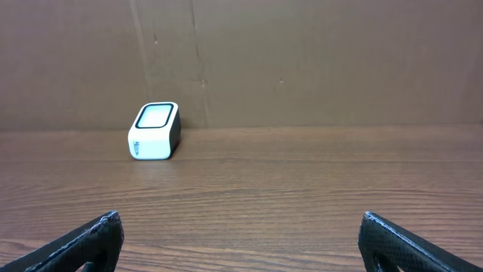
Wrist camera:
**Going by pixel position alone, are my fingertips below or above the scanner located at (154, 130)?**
Below

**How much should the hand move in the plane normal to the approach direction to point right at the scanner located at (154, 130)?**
Left: 7.0 inches and down: 5.1 inches

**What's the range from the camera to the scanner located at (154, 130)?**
Approx. 19.8 inches

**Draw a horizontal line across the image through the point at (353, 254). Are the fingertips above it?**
Yes

